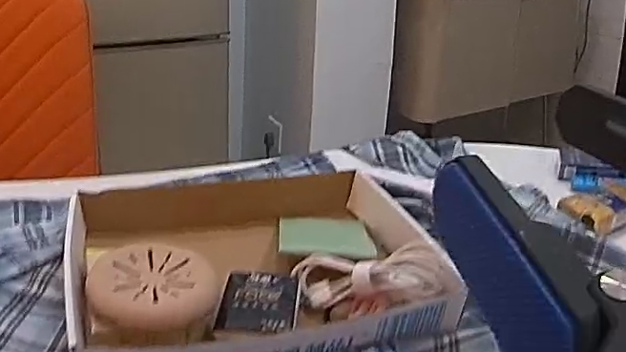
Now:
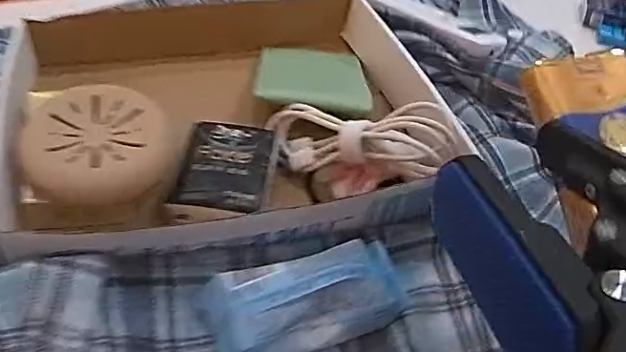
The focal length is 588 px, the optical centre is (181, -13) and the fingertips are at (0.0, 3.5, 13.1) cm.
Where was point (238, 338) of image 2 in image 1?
out of view
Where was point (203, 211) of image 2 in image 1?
[244, 335]
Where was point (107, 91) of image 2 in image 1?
[157, 246]
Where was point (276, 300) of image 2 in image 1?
out of view
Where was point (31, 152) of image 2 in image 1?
[98, 291]
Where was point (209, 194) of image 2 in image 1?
[247, 323]
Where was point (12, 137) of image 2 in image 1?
[80, 280]
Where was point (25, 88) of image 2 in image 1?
[81, 246]
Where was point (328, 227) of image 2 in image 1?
[348, 341]
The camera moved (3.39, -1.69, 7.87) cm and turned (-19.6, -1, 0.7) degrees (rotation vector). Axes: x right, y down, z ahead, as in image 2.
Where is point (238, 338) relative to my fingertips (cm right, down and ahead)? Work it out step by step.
In image 1: out of view, so can't triangulate
Depth ~ 20.6 cm
Right of the camera ~ 2.3 cm
Down from the camera ~ 14.2 cm
Offset = (right, down, depth) - fingertips = (2.3, 14.2, 20.6) - (0.0, 3.5, 13.1) = (2.3, 10.7, 7.5) cm
Is that point where the fingertips would close? no
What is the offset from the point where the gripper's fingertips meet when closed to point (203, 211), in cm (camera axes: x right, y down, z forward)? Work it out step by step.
In image 1: (244, 335)
Lens distortion: too large to triangulate
Depth ~ 27.2 cm
Right of the camera ~ 1.1 cm
Down from the camera ~ 10.9 cm
Offset = (right, down, depth) - fingertips = (1.1, 10.9, 27.2) - (0.0, 3.5, 13.1) = (1.1, 7.4, 14.1) cm
Is that point where the fingertips would close? no
